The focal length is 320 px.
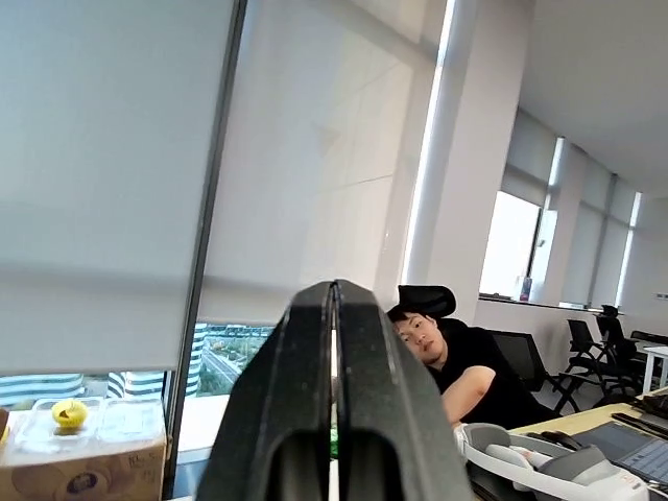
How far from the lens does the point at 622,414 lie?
3.450ft

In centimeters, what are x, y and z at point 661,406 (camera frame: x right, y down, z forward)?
(119.8, 50.4, 113.0)

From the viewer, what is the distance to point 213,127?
1224mm

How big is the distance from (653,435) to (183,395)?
160.7 centimetres

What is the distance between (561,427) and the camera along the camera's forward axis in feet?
2.98

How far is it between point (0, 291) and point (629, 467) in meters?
1.83

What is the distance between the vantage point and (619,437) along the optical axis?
0.89 metres

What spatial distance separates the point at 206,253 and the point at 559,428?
134.4 cm

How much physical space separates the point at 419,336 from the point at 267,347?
3.861 ft

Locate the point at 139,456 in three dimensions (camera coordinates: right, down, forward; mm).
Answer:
(-655, 632, 1064)

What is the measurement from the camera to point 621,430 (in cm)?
93.1

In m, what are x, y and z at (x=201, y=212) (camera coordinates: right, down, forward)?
(-0.521, -0.223, 1.251)

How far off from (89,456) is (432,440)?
133.7 cm

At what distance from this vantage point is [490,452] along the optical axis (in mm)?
616

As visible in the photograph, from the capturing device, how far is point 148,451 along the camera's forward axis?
3.539 feet

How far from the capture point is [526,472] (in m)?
0.54

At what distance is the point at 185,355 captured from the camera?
128.1 centimetres
